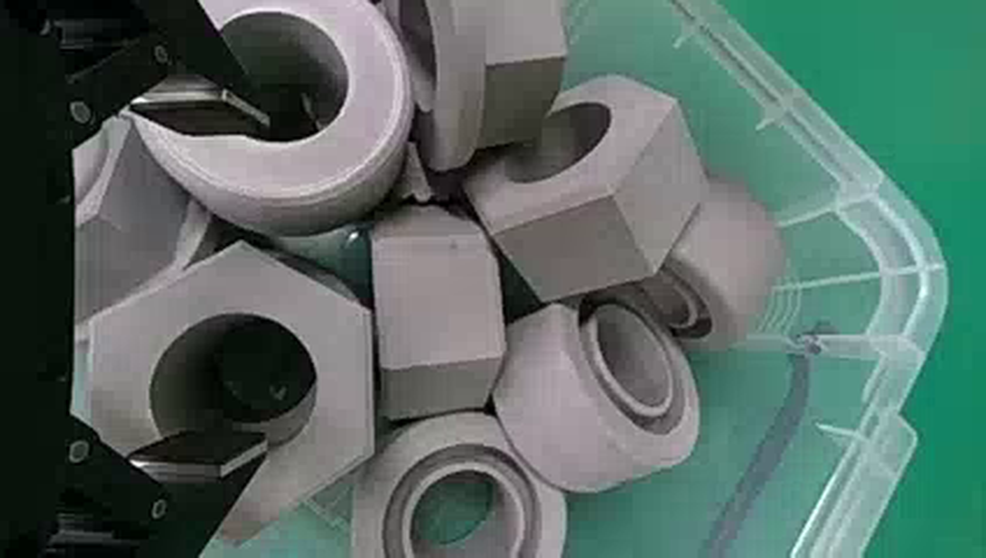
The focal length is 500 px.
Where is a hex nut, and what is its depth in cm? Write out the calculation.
Pixel: (587, 196)
Edges: (510, 260), (684, 124)
Apparent span = sqrt((684 - 510)**2 + (260 - 124)**2) = 221 px
True span ~ 8.4 cm
Depth = focal length * true span / apparent span = 500 * 8.4 / 221 = 19.0 cm
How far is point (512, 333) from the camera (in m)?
0.235
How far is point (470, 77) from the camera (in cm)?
17.8
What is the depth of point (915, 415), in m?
0.366
